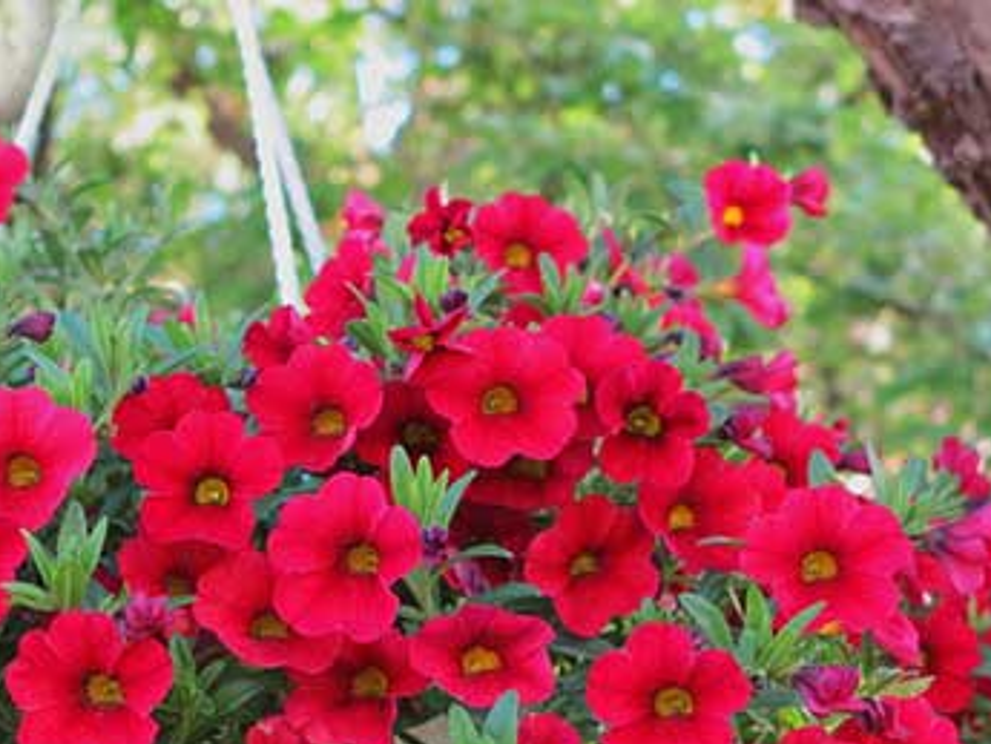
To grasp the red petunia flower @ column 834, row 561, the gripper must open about 4.7 centimetres.
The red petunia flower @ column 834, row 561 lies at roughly 110.0 centimetres from the camera.
